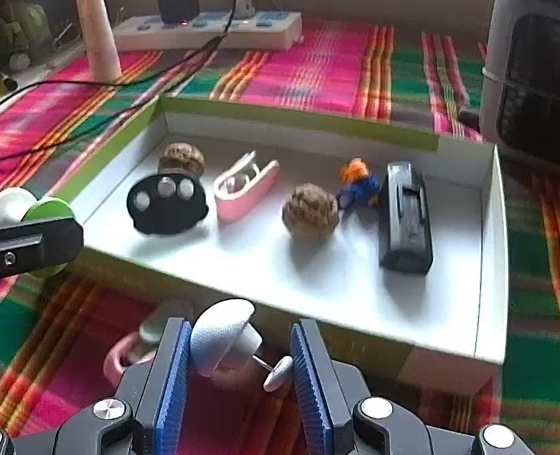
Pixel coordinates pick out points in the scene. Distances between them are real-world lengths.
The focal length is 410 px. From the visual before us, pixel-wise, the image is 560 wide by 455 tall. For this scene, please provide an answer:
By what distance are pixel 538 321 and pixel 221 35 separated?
397 mm

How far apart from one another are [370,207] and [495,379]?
0.400 ft

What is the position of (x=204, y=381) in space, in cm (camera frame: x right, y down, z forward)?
(-3.3, 6.8, 17.1)

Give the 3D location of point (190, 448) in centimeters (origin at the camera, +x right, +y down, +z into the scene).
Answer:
(-3.5, 9.2, 14.9)

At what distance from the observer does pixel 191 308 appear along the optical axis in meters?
0.176

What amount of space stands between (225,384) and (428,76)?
34.9 centimetres

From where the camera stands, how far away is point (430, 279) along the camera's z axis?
0.666 feet

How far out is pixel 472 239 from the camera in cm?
21.9

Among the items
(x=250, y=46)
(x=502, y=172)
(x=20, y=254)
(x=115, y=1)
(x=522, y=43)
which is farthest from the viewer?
(x=115, y=1)

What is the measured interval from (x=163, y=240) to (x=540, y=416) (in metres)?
0.220

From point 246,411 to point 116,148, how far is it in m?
0.188

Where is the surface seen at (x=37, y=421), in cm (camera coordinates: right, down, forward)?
(-11.1, 9.2, 15.3)

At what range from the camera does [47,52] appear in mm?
505

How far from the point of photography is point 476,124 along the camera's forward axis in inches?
11.84

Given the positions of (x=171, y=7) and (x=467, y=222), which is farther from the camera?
(x=171, y=7)

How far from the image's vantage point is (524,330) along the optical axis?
17.7 cm

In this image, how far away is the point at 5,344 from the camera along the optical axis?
0.598ft

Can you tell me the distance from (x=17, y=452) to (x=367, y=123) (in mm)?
243

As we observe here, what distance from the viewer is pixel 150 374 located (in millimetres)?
89

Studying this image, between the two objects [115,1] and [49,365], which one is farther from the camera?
[115,1]

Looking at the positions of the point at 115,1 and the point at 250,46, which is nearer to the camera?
the point at 250,46

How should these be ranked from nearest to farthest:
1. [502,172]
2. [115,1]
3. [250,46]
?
[502,172], [250,46], [115,1]

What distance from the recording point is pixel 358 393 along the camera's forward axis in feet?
0.287
